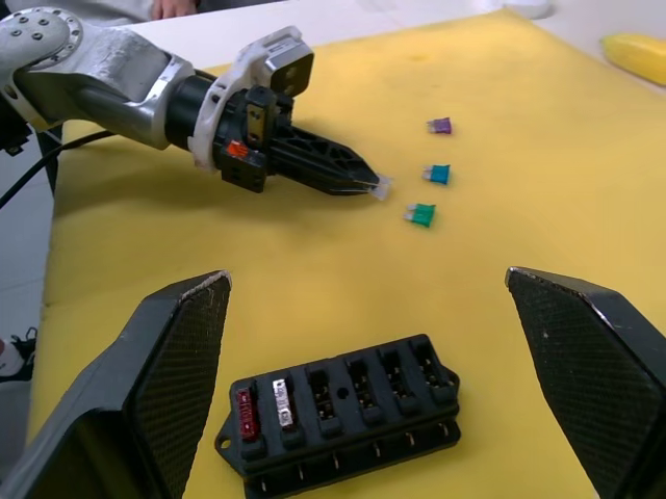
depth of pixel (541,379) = 9 cm
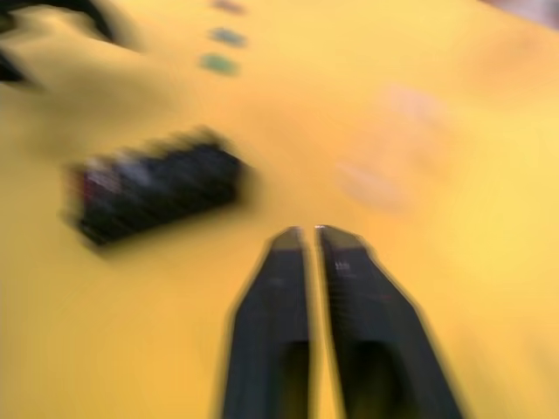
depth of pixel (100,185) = 19 cm
